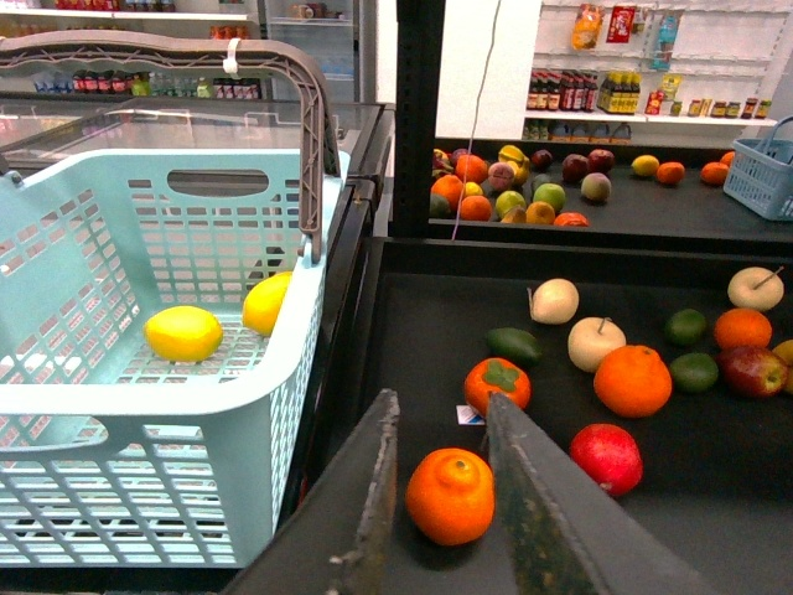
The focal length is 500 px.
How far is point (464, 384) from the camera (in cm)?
72.1
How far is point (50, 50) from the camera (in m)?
0.290
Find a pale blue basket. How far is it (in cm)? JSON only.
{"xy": [150, 410], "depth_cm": 19.0}
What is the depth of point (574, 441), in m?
0.578
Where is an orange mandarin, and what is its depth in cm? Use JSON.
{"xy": [449, 497], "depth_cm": 48.3}
